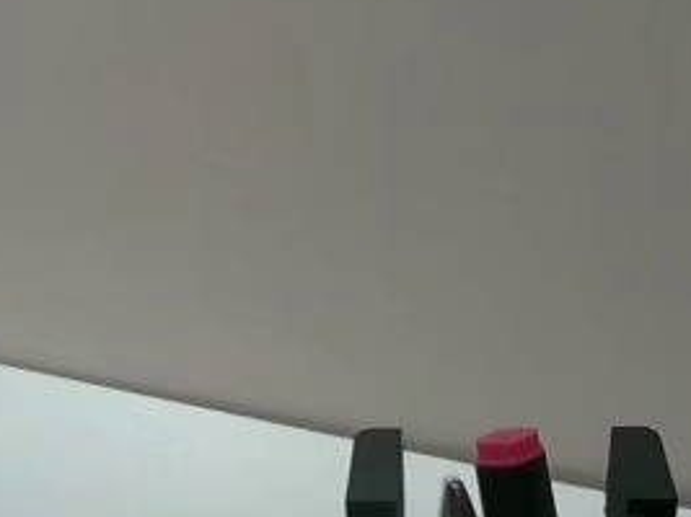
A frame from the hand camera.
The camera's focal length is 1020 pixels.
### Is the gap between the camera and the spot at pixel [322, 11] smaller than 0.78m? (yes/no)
yes

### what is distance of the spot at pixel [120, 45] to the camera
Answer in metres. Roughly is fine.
0.47

